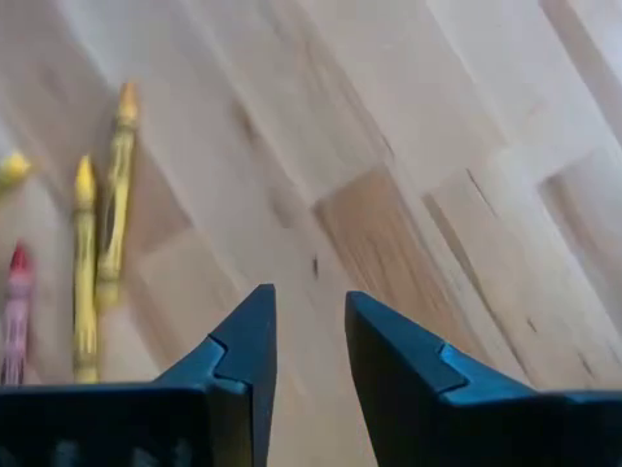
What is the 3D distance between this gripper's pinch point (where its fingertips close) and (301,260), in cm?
6.9

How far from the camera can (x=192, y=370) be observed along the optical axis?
0.063m

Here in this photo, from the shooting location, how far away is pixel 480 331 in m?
0.188

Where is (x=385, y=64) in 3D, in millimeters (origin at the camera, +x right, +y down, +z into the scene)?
(32, -72, 183)

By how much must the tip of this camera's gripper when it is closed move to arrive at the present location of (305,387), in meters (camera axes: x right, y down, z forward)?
(-0.005, 0.046, 0.068)

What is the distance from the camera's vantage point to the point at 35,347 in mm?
164

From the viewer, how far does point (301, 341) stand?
7.01 inches

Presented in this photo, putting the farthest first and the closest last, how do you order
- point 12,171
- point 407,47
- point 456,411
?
point 407,47
point 12,171
point 456,411

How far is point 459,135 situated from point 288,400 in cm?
13.5

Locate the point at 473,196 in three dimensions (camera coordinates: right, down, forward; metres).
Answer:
(0.070, -0.016, 0.188)

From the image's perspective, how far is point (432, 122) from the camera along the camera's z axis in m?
0.185

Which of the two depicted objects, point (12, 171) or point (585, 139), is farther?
point (585, 139)

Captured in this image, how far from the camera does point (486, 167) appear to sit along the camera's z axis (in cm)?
18.9

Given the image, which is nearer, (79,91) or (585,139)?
(79,91)

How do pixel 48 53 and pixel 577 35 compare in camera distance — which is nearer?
pixel 48 53

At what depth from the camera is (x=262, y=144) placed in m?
0.176

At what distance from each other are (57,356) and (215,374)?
13.9 cm

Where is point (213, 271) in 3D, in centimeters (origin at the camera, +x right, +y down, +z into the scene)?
(-4.1, 1.6, 17.3)

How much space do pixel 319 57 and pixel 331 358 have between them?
12.8 cm

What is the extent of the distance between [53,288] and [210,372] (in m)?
0.136

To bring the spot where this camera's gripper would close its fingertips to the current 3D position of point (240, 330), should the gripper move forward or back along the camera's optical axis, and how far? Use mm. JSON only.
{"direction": "back", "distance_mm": 32}

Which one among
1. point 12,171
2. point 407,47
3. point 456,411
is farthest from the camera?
point 407,47

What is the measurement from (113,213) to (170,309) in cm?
4.5

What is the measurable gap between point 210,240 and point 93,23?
10.2cm

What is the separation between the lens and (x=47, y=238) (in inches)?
6.47

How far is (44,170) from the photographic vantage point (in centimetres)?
16.4

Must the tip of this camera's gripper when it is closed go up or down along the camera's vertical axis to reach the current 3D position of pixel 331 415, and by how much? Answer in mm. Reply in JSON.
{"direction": "down", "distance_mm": 59}
